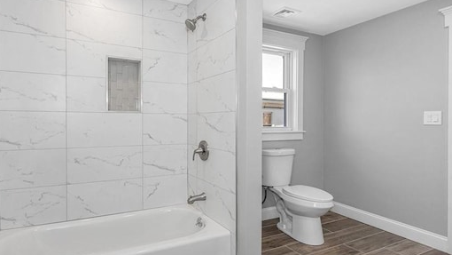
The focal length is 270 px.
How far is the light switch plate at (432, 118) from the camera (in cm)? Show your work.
Endpoints: (422, 117), (442, 117)
Actual span ≈ 17.8 cm
Span in pixels = 442 - 422 = 20 px
Distance = focal length × actual span / span in pixels = 270 × 17.8 / 20 = 240.3 cm
